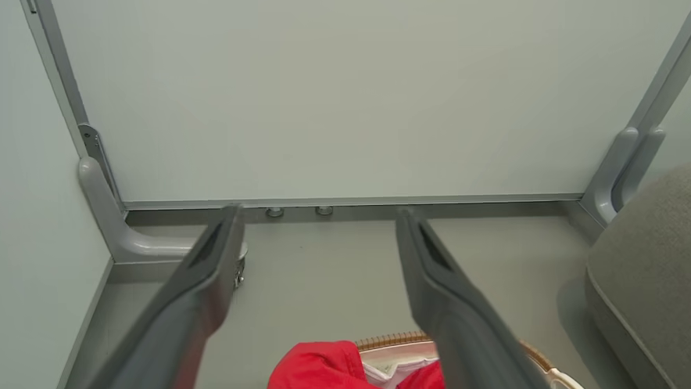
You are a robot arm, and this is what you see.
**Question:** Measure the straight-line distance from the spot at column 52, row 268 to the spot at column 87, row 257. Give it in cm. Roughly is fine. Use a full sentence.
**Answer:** Measured point to point, the spot at column 52, row 268 and the spot at column 87, row 257 are 9 cm apart.

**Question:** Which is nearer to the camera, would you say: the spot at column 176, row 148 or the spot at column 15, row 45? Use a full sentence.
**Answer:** Looking at the spot at column 176, row 148 and the spot at column 15, row 45, what sits nearer the lens is the spot at column 15, row 45.

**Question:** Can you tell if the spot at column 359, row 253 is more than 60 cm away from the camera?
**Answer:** Yes

